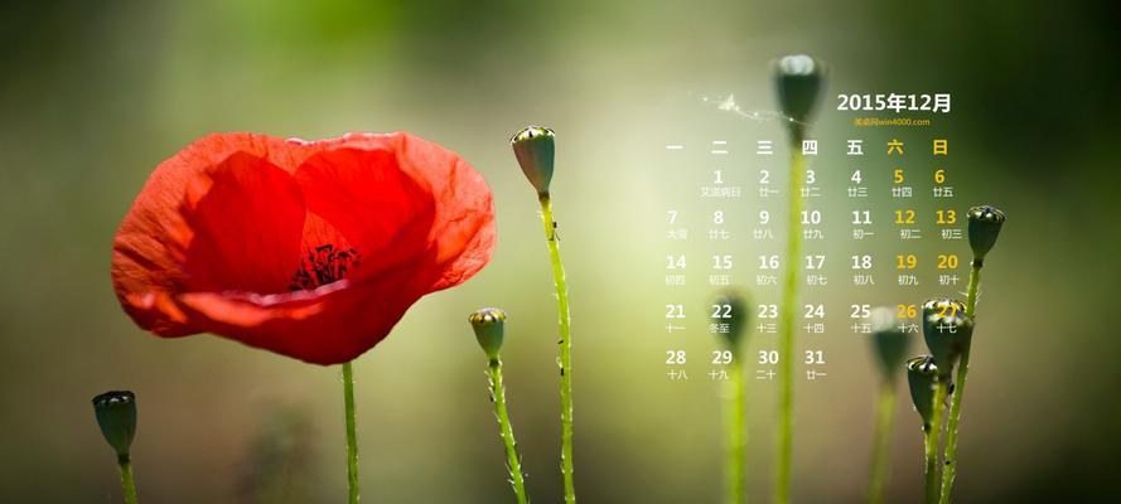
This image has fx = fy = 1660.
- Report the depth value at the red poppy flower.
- 33.9 cm
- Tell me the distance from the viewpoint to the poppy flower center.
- 34.8 cm
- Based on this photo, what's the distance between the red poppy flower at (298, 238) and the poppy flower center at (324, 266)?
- 1.1 cm
